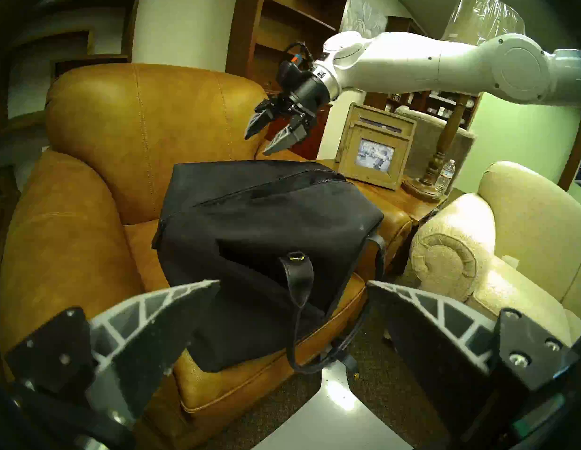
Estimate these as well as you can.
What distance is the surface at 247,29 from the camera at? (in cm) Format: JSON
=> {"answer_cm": 135.0}
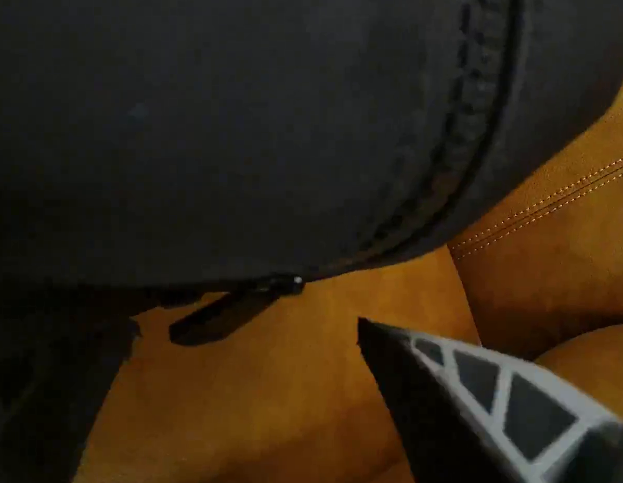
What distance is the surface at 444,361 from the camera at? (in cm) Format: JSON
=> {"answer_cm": 10.4}
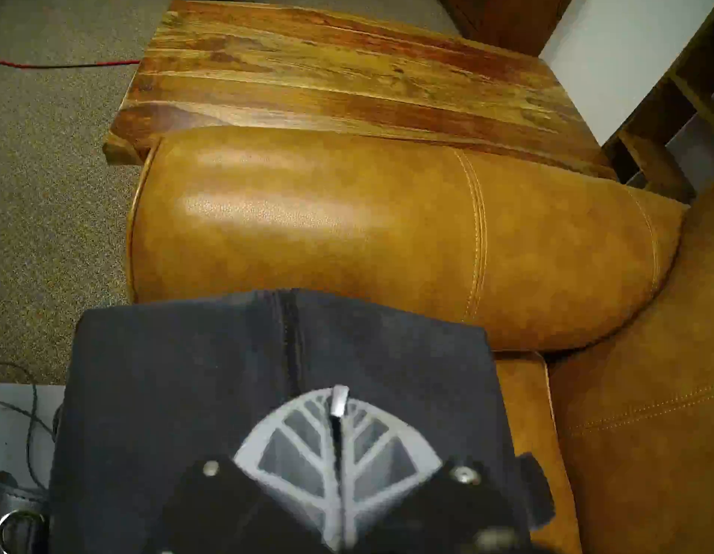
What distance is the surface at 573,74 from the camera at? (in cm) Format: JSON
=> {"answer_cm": 180.5}
